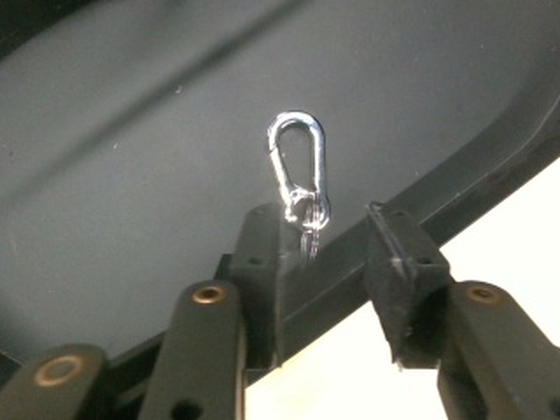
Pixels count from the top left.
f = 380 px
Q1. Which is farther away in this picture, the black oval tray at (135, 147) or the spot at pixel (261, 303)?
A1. the black oval tray at (135, 147)

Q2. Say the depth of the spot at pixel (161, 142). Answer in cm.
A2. approximately 15.0 cm

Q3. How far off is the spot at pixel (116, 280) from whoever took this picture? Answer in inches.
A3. approximately 5.8 in

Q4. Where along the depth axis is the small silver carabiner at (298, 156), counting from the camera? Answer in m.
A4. approximately 0.156 m

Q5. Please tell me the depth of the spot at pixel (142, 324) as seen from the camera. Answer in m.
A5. approximately 0.149 m

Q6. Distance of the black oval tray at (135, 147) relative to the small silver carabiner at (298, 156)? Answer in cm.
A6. approximately 6.4 cm

